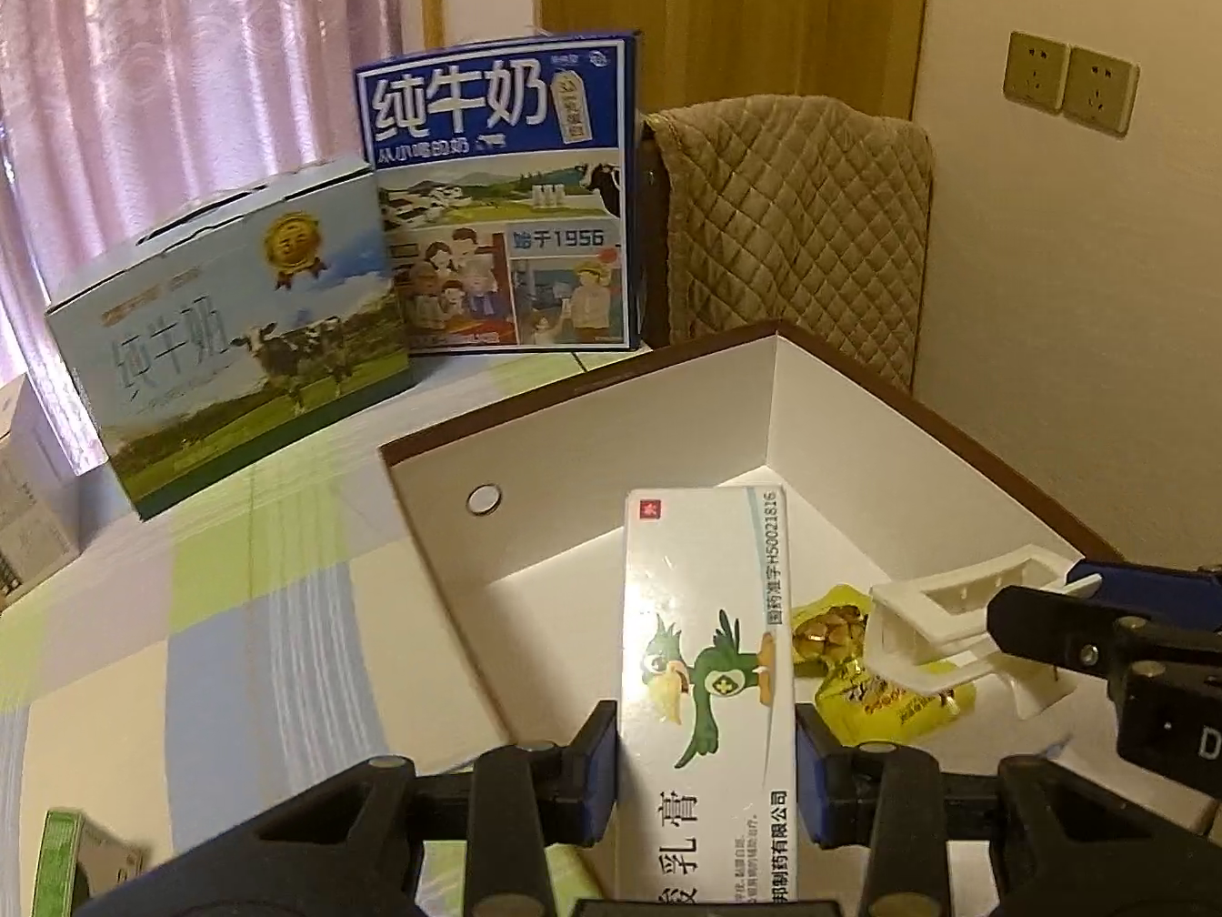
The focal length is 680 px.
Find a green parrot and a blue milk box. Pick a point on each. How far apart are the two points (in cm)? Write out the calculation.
Green parrot: pixel (719, 670), depth: about 13.9 cm
Blue milk box: pixel (250, 324), depth: about 38.8 cm
Offset in the image plane: about 38.5 cm
Depth offset = 38.8 - 13.9 = 24.9 cm
Straight-line distance = sqrt(offset in the image plane^2 + depth offset^2) = sqrt(38.5^2 + 24.9^2) = 45.9 cm
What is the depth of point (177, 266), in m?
0.322
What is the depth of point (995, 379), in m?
0.816
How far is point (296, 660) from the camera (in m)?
0.334
